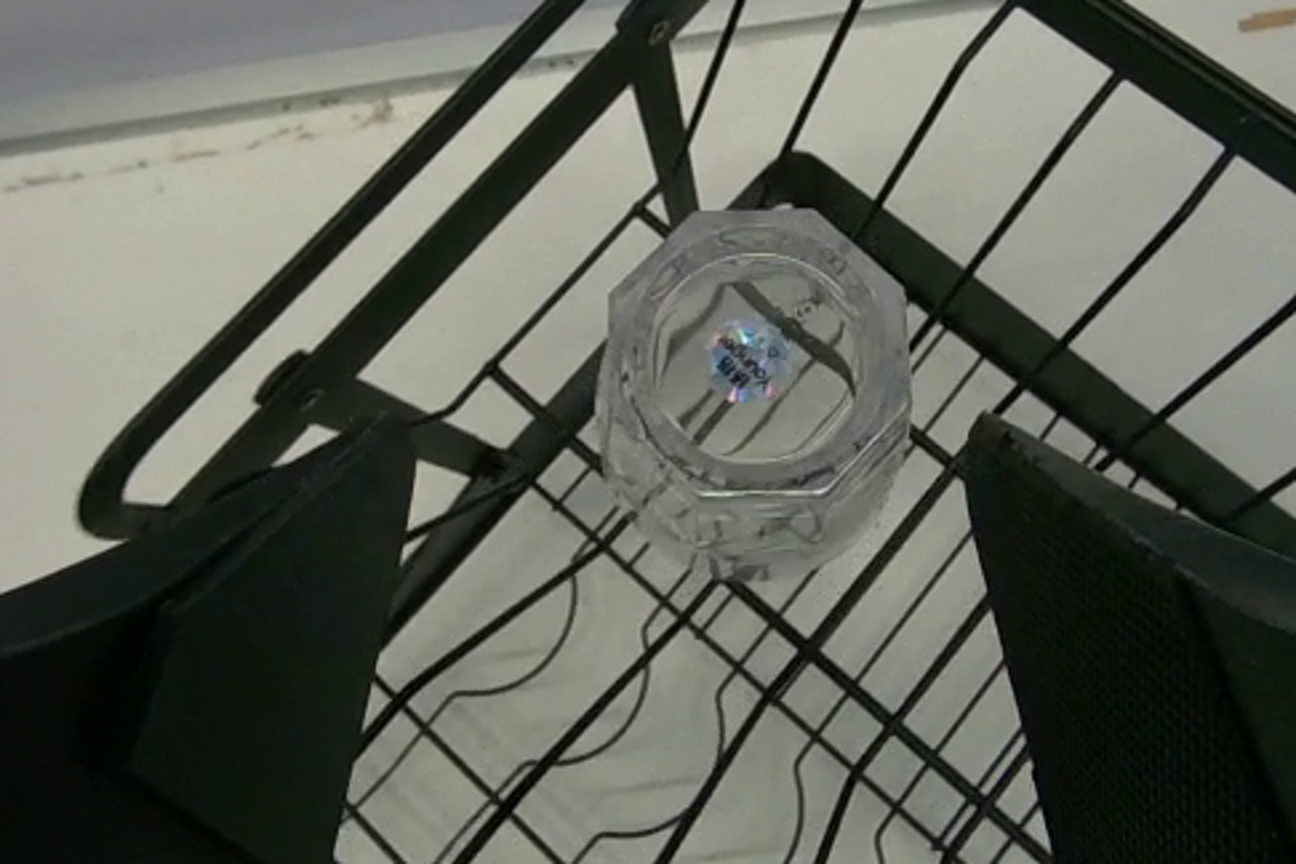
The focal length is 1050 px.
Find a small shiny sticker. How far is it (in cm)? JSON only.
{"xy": [750, 353], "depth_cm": 15.8}
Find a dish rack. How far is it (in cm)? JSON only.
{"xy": [606, 729], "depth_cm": 37.3}
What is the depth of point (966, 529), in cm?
39.0
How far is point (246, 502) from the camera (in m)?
0.106
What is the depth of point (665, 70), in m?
0.223
